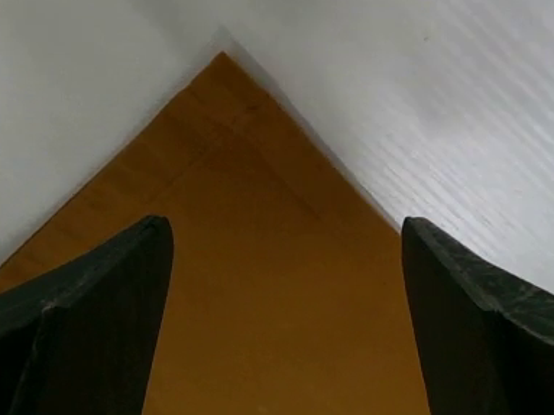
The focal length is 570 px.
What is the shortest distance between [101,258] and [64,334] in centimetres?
2.8

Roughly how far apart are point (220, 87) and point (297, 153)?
1.29 inches

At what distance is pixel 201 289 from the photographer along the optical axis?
22.8 centimetres

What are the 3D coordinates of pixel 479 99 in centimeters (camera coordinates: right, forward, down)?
(5.9, 16.0, -3.2)

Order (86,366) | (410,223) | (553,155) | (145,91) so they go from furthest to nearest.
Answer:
(145,91) → (553,155) → (410,223) → (86,366)

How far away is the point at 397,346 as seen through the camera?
0.705 ft

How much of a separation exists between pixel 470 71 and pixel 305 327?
117mm

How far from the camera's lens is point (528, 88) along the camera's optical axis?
0.155 m

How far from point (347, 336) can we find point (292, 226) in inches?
2.01

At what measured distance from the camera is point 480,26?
15.0 centimetres

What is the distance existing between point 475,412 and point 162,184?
144mm

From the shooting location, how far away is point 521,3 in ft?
0.471

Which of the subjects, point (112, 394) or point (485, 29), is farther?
point (485, 29)

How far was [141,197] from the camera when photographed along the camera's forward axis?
0.212m

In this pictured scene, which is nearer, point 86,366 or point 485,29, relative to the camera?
point 86,366

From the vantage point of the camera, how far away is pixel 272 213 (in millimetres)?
200

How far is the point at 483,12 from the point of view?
0.147 m

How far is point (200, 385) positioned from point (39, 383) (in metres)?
0.185

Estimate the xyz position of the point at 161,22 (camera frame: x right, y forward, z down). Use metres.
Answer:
(-0.036, 0.174, -0.058)

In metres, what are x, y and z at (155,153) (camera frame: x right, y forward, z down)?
(-0.042, 0.200, -0.019)

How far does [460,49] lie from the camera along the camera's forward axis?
15.4 cm

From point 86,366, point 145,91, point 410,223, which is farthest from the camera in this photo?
point 145,91

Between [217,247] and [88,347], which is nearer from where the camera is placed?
[88,347]
